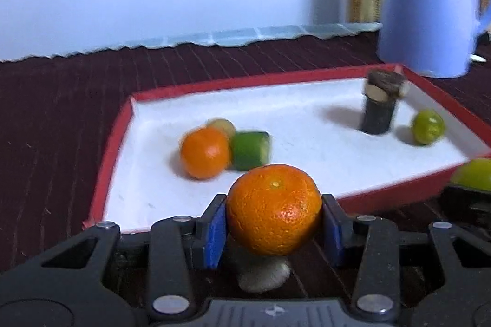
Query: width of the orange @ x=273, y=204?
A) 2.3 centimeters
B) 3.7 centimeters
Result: B) 3.7 centimeters
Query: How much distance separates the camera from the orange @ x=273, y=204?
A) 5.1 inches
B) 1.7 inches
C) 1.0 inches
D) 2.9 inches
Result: A) 5.1 inches
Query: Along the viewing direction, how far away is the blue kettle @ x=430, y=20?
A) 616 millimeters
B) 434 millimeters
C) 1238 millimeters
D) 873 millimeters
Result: B) 434 millimeters
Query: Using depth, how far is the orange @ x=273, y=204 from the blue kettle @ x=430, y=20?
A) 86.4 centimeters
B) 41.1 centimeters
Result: B) 41.1 centimeters
